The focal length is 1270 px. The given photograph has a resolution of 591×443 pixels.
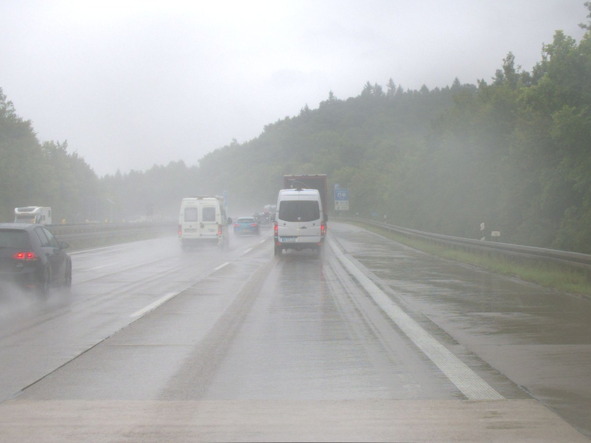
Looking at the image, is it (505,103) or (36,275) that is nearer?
(36,275)

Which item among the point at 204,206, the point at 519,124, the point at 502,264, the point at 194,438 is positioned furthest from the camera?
the point at 519,124

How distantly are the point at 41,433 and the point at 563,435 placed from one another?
3566mm

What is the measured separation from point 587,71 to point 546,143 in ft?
23.4

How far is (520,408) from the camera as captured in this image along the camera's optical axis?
10.1 metres

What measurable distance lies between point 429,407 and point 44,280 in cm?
1273

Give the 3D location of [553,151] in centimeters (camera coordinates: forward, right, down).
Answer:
(5237, 1068, -289)

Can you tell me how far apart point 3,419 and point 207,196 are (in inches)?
1824

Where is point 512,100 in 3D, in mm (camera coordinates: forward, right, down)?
(63636, 10900, -6053)

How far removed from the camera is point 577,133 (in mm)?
43510

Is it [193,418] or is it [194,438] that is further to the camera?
[193,418]

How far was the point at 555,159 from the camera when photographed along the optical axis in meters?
50.0

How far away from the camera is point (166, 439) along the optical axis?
865 cm

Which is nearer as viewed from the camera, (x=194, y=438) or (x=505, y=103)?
(x=194, y=438)

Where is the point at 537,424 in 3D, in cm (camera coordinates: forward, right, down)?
(903, 173, 144)

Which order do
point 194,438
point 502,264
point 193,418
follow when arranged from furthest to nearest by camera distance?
point 502,264 > point 193,418 > point 194,438

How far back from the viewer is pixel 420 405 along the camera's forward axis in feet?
32.9

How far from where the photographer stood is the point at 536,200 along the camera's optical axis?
2235 inches

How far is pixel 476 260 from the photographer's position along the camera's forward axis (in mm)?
40420

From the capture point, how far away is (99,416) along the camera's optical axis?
30.9ft

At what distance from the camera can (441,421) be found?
9280 mm

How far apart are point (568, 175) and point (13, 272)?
32.0 m

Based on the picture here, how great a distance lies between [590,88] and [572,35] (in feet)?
12.3
